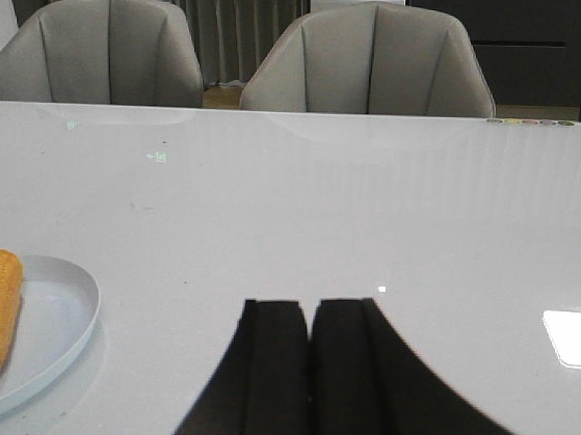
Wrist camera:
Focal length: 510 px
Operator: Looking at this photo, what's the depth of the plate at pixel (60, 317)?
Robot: 40.7 centimeters.
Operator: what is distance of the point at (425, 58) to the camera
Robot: 98.8 centimeters.
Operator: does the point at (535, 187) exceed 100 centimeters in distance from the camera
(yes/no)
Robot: No.
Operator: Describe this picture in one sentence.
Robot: A dark gripper reaches over a white table with a plate holding an orange item at the left edge and padded chairs along the far side.
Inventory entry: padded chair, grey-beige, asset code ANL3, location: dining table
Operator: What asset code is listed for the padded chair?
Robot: ANL3
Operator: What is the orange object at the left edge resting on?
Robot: It is resting on a light-coloured round plate.
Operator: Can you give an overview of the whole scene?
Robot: A large white tabletop fills most of the view, and it is mostly empty. At the left edge, a pale round dish is partly in view with something orange on it, and a white item lies at the right edge. Grey-beige chairs stand behind the table, and the black fingers of a gripper come up from the bottom.
